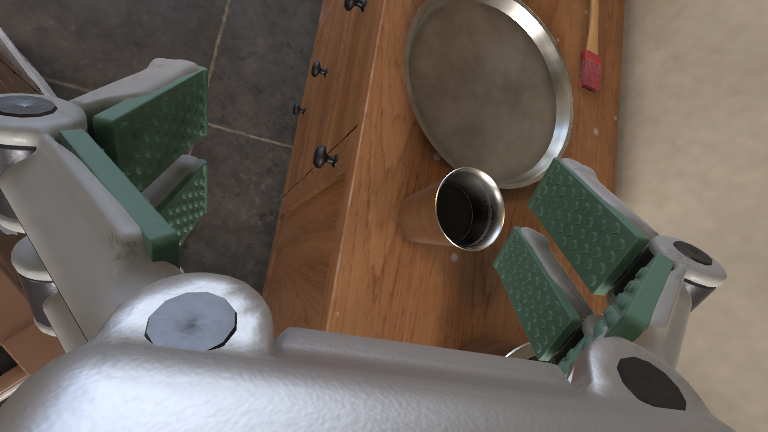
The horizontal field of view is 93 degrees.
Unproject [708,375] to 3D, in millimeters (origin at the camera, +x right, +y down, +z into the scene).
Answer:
(372, 183, 419)

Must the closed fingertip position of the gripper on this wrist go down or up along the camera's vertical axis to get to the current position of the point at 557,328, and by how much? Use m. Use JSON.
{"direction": "down", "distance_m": 0.045}

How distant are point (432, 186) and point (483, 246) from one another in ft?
0.239

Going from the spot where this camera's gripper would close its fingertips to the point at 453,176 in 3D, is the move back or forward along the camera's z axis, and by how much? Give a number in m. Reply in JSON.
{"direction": "forward", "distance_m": 0.216}

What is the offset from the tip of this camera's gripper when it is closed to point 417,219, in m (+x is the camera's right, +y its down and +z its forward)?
(0.035, 0.015, 0.228)

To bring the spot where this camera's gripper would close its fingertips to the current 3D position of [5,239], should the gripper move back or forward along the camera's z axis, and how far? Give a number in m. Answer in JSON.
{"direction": "forward", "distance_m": 0.123}

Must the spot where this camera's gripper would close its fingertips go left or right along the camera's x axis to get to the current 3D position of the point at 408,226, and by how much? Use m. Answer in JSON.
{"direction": "right", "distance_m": 0.028}

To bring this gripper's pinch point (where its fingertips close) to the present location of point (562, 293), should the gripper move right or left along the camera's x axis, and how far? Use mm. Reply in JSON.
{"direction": "right", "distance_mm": 58}

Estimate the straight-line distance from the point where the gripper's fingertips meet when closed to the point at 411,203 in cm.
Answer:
24.8

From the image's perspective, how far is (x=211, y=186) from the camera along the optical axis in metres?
1.069

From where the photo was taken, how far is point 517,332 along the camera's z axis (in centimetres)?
46.2

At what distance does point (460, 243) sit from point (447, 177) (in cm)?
7.2

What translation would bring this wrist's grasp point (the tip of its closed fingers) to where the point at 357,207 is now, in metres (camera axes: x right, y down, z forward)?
(-0.026, 0.002, 0.263)

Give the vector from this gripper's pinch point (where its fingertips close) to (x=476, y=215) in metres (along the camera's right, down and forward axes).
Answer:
(0.097, 0.011, 0.244)

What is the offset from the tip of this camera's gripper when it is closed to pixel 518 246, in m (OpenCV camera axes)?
(0.053, 0.023, 0.007)

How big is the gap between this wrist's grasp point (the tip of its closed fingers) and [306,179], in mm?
637

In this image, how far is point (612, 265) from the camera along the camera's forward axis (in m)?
0.094

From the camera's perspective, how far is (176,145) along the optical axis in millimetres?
96

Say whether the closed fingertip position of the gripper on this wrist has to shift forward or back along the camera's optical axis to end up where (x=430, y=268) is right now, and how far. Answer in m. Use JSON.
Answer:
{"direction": "forward", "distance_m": 0.292}

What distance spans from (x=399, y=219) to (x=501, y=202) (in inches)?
4.33
